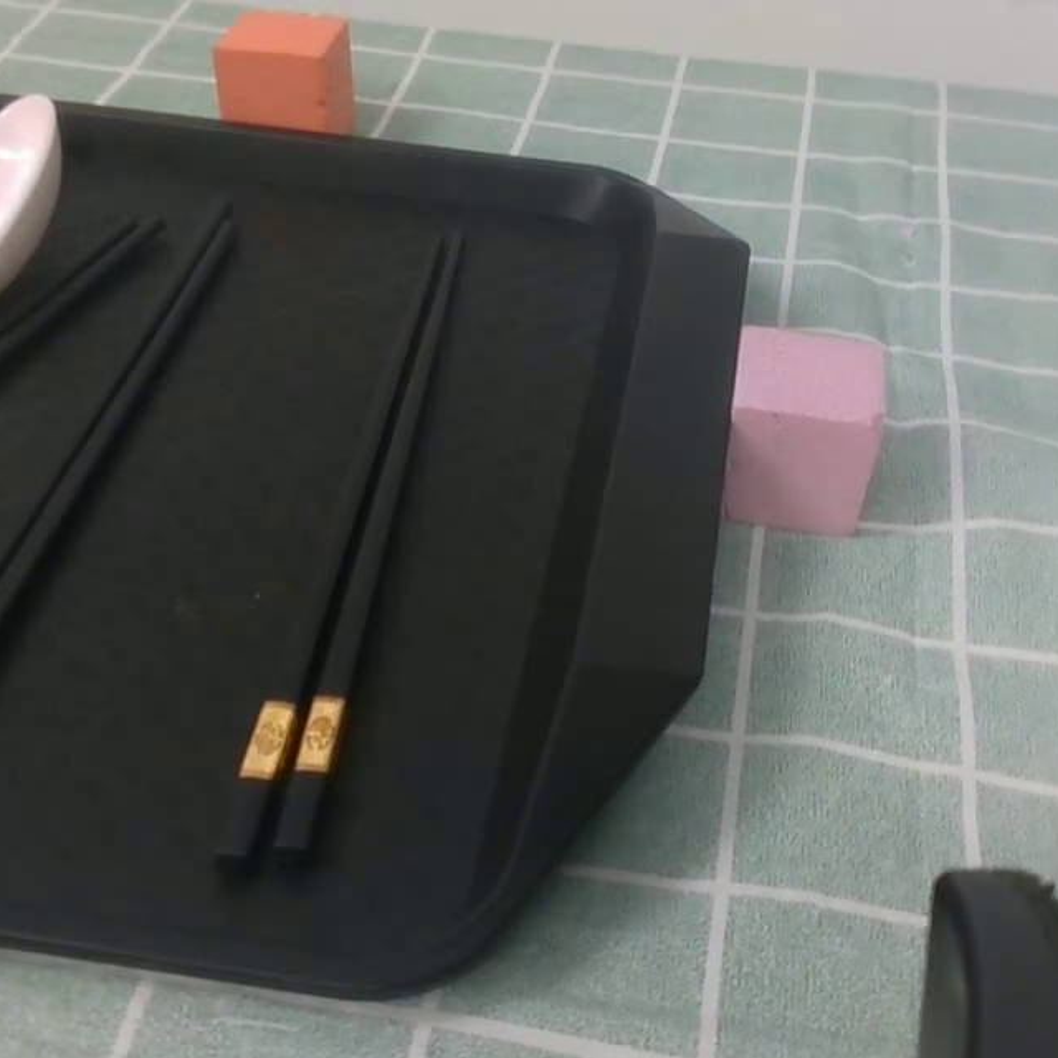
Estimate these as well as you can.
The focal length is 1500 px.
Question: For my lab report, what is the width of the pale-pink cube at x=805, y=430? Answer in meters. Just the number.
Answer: 0.035

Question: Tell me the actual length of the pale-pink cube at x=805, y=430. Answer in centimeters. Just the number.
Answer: 5.0

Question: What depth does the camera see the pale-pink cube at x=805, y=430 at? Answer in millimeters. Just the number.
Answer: 353

